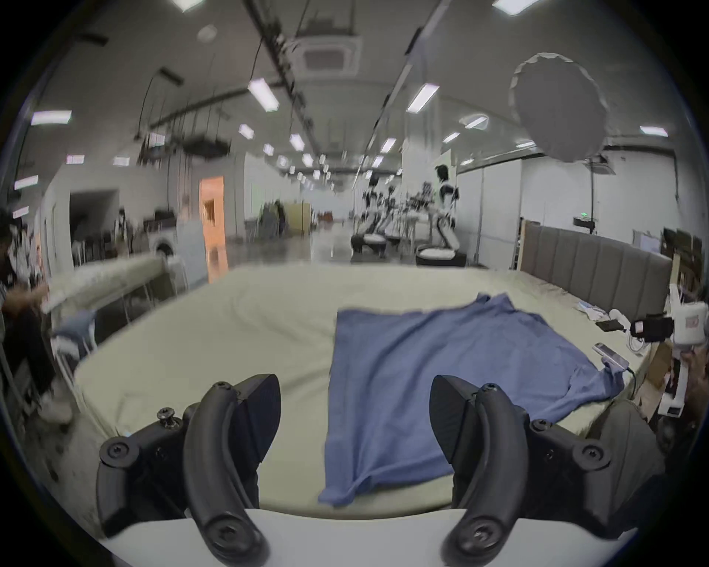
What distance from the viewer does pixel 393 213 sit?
500.1 cm

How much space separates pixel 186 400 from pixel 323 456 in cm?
25.6

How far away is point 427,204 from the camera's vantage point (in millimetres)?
2439

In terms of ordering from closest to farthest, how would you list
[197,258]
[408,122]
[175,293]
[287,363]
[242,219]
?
[287,363] → [175,293] → [197,258] → [408,122] → [242,219]

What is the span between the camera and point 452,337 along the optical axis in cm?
47.5

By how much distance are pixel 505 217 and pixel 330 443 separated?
347.6 cm

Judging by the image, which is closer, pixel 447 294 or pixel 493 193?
pixel 447 294

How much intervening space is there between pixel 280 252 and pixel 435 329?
4765 millimetres

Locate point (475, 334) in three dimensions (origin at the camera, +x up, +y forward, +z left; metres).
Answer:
(-0.130, 0.481, -0.316)

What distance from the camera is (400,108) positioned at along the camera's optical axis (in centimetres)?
528.1

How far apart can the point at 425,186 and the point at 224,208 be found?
6.78 m

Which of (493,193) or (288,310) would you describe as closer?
(288,310)

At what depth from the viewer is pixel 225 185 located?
590.1 centimetres

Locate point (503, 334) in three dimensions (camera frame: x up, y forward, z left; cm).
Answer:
(-13.6, 47.0, -40.6)

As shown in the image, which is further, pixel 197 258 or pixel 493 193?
pixel 493 193

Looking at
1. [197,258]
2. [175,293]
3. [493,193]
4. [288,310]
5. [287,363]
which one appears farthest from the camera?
[493,193]

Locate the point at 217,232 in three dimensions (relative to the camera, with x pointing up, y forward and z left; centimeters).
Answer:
(191.1, 641.0, 497.3)

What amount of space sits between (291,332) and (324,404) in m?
0.24

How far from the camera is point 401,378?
0.34 m

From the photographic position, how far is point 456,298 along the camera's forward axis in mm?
731

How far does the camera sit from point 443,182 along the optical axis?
2.48m

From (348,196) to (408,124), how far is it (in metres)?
3.61

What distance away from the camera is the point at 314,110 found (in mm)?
5960
